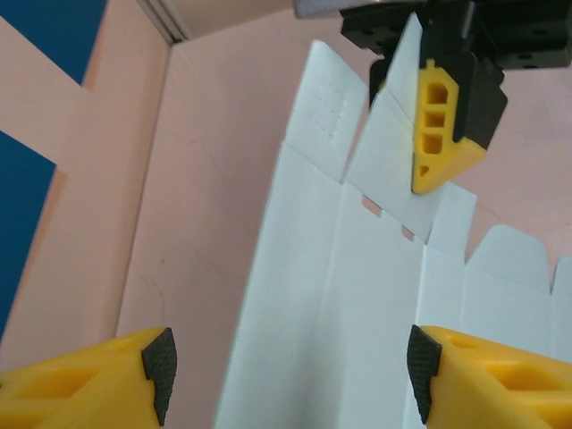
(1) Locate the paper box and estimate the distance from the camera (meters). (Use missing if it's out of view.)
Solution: (357, 295), 0.16 m
